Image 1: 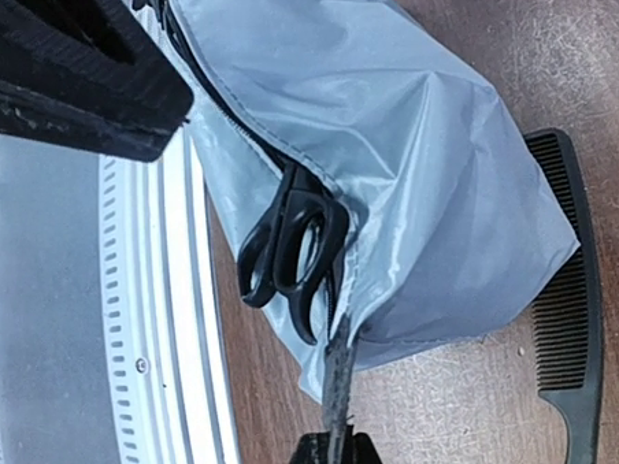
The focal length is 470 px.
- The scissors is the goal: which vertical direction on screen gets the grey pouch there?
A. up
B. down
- B
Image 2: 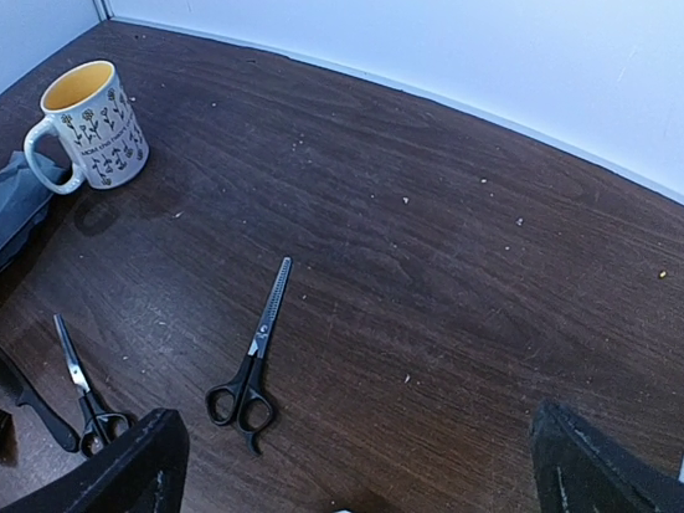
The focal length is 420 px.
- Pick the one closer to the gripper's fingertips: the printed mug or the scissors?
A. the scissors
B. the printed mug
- A
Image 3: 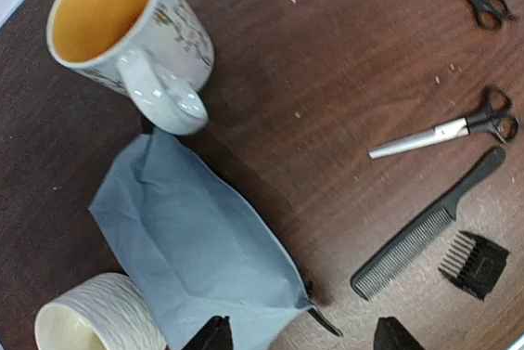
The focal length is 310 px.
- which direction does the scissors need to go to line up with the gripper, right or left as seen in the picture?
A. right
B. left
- B
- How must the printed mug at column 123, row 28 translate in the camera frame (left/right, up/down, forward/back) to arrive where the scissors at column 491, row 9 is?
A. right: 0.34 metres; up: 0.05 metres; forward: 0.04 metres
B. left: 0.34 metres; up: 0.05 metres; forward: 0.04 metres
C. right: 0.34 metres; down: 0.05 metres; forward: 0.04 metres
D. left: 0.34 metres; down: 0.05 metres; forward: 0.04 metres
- A
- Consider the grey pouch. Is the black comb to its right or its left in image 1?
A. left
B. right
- B
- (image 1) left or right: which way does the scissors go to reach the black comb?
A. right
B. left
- A
